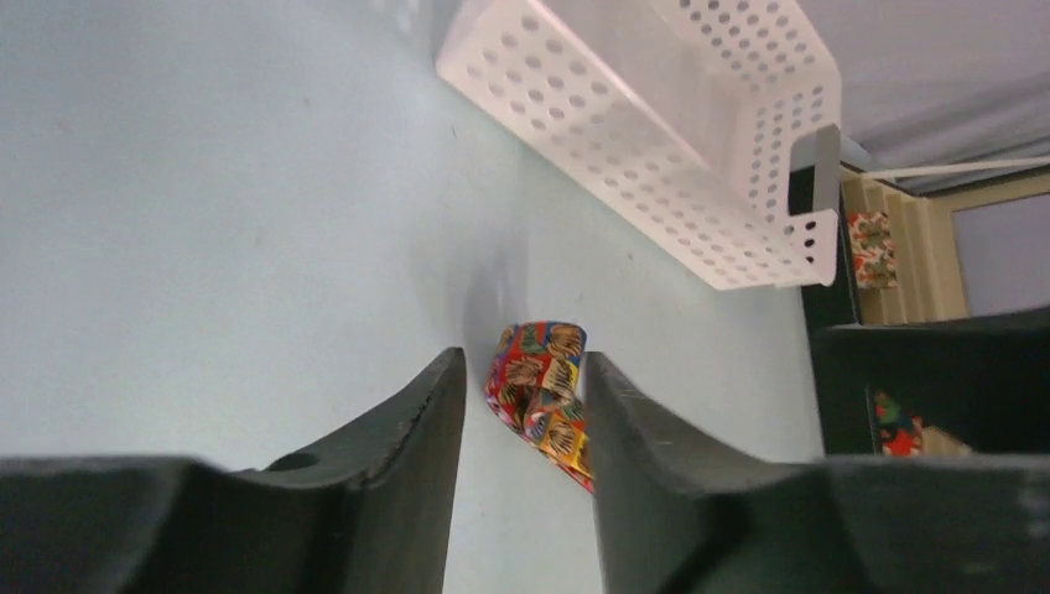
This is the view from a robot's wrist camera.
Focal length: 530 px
With the gripper opened to 85 mm, will the fabric @ (x=869, y=223) fit between the fingers? Return a boolean. -> true
Need depth of the fabric @ (x=869, y=223) from the camera. Answer in mm. -> 486 mm
What's the real length of the fabric @ (x=869, y=223), longest dimension (mm)? -> 69 mm
